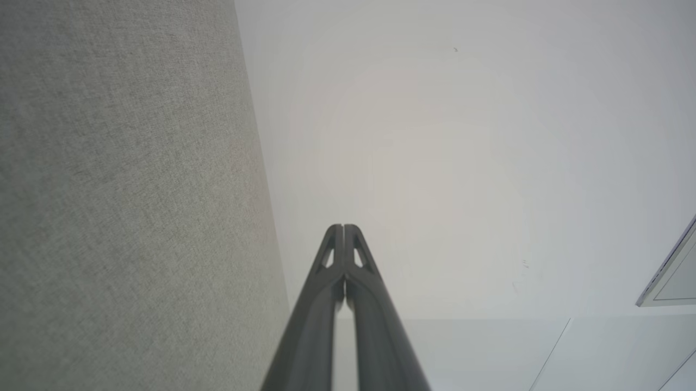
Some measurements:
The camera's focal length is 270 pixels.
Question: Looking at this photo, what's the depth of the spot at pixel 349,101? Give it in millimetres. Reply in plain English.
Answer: I'd estimate 483mm.

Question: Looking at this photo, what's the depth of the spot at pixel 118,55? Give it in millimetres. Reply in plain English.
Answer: I'd estimate 148mm.

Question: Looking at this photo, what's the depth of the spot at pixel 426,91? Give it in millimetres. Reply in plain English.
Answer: I'd estimate 459mm.

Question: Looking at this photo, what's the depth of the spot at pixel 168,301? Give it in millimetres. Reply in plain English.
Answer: I'd estimate 180mm.

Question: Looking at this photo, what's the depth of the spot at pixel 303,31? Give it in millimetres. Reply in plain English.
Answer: I'd estimate 449mm.

